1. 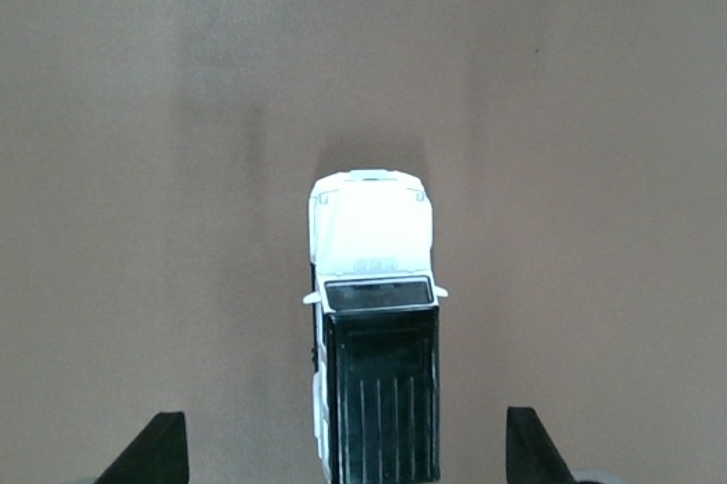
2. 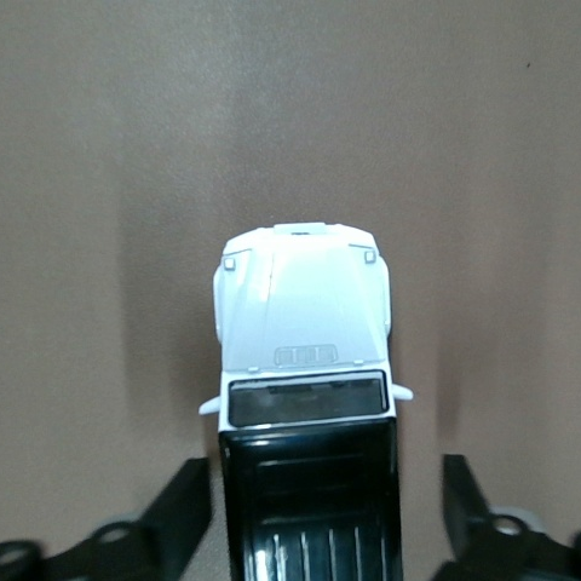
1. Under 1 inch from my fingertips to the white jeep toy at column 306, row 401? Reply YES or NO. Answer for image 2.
NO
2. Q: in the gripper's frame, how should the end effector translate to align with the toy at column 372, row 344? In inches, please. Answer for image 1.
0.2 inches right; 0.5 inches up
